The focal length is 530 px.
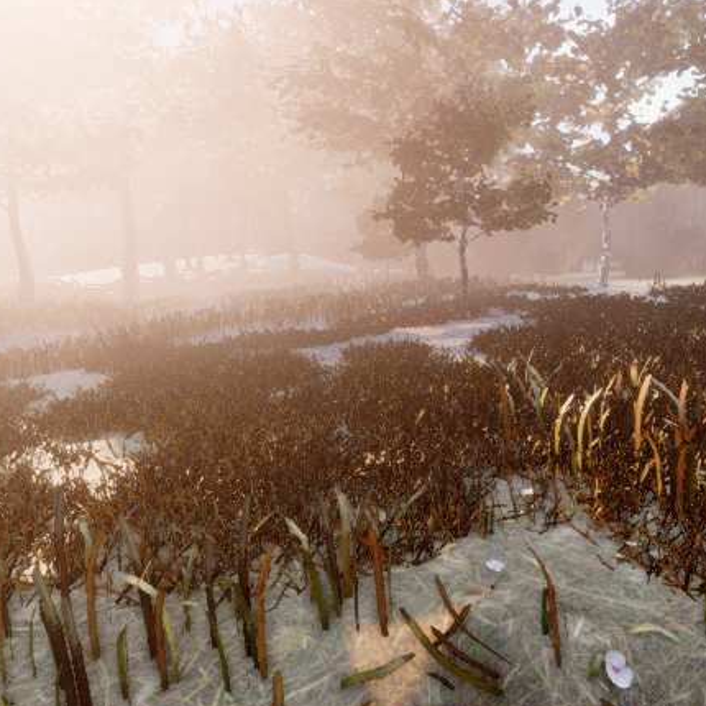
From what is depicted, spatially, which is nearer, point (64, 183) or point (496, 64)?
point (496, 64)

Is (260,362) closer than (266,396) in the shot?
No

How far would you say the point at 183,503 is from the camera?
624cm

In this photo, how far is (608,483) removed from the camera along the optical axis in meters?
6.19

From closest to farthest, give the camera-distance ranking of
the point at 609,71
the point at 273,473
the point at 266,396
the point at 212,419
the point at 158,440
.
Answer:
the point at 273,473, the point at 158,440, the point at 212,419, the point at 266,396, the point at 609,71

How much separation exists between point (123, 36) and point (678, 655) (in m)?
44.6

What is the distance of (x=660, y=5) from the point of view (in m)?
30.8

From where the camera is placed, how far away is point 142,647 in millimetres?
4405

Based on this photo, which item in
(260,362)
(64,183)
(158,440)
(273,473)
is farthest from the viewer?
(64,183)

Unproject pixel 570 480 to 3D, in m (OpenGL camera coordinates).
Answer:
(2.46, -1.41, -5.96)

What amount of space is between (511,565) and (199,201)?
2933 inches

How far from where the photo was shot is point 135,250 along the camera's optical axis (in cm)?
4868

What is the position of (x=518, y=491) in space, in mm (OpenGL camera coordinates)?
(1854, -1524, -5942)

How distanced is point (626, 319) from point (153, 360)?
15083 millimetres

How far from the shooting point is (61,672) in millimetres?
3712

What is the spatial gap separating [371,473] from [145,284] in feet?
199

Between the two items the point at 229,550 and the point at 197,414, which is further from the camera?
the point at 197,414

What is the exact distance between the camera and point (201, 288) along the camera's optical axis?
202 ft

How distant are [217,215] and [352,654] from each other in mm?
70763

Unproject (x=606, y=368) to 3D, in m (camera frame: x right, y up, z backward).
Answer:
(5.13, -0.28, -10.43)

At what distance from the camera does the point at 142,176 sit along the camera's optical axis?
59257 millimetres

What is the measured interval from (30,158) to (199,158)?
24145mm

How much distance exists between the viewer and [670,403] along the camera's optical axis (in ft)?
26.0
